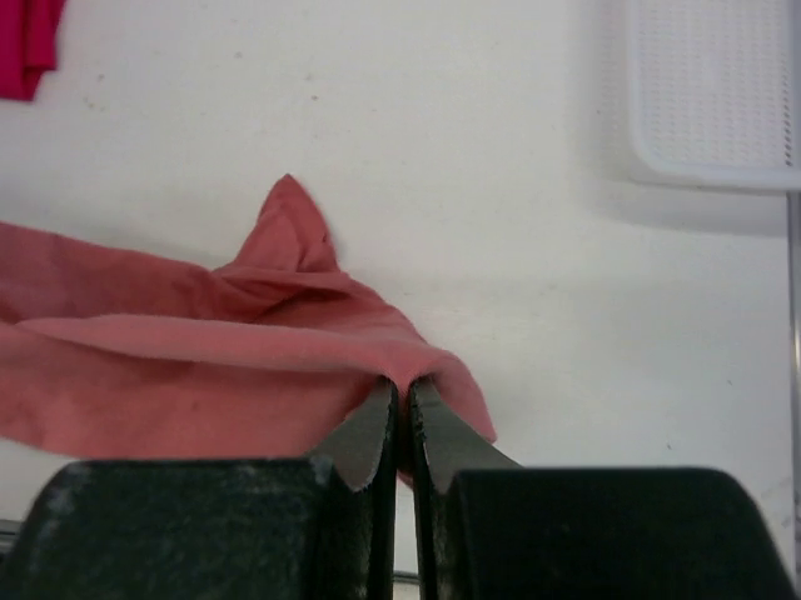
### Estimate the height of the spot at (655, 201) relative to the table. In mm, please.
0 millimetres

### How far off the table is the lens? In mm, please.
508 millimetres

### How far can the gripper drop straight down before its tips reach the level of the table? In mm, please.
358 millimetres

